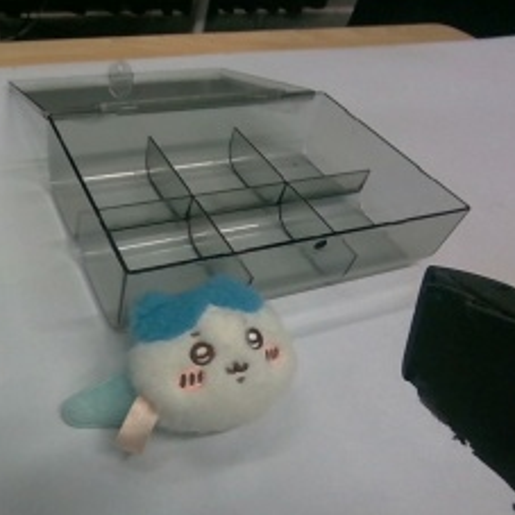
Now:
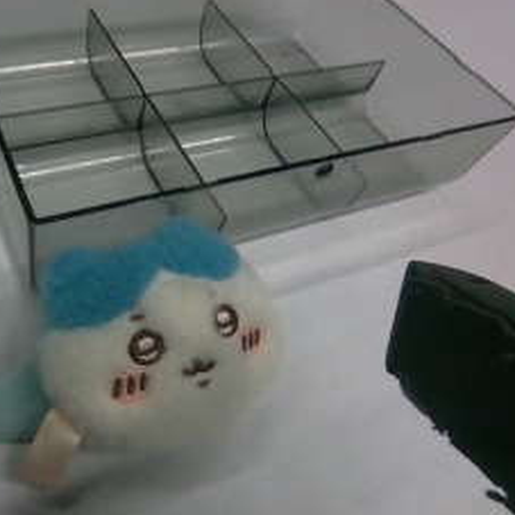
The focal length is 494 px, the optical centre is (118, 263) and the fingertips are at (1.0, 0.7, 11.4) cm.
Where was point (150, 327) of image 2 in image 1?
[204, 340]
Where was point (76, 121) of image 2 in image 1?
[140, 214]
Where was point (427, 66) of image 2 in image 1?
[400, 173]
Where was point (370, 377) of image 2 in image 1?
[369, 396]
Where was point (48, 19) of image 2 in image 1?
[117, 142]
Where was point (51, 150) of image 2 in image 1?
[125, 234]
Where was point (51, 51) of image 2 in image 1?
[119, 164]
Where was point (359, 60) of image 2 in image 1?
[351, 169]
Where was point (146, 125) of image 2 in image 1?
[192, 217]
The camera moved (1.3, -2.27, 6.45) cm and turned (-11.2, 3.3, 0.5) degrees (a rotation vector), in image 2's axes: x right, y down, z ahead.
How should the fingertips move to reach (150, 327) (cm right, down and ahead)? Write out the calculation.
Match in image 1: (204, 340)
Lens distortion: small
Without the rotation = (204, 340) rotated by (11.2, -3.3, -0.5) degrees = (174, 242)
Parallax in y = 242 - 327 = -85 px
Pixels from centre = 242 - 263 = -21 px
Depth = (focal length · move down - pixels from centre · move ahead) / parallax = (494 · (-2.27) - (-21) · 6.45) / (-85) = (-1121.38 - (-135.45)) / (-85) = -985.93 / (-85) = 11.6 cm
Right of the camera = (x - centre x) · depth / focal length = (150 - 118) · 11.6 / 494 = 0.8 cm
Down from the camera = (y - centre y) · depth / focal length = (327 - 263) · 11.6 / 494 = 1.5 cm
Offset = (right, down, depth) - fingertips = (0.8, 1.5, 11.6) - (1.0, 0.7, 11.4) = (-0.2, 0.8, 0.2) cm
Would closing now pinch that exact spot? yes
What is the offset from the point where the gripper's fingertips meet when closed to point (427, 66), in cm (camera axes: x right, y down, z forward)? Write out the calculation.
Match in image 1: (400, 173)
Lens distortion: small
Without the rotation = (400, 173) rotated by (11.2, -3.3, -0.5) degrees = (377, 70)
Parallax in x = 377 - 427 = -50 px
Pixels from centre = 377 - 118 = 259 px
Depth = (focal length · move right - pixels from centre · move ahead) / parallax = (494 · 1.3 - 259 · 6.45) / (-50) = (642.2 - 1670.55) / (-50) = -1028.35 / (-50) = 20.6 cm
Right of the camera = (x - centre x) · depth / focal length = (427 - 118) · 20.6 / 494 = 12.9 cm
Down from the camera = (y - centre y) · depth / focal length = (66 - 263) · 20.6 / 494 = -8.2 cm
Offset = (right, down, depth) - fingertips = (12.9, -8.2, 20.6) - (1.0, 0.7, 11.4) = (11.9, -8.9, 9.2) cm
Would closing now pinch that exact spot? no
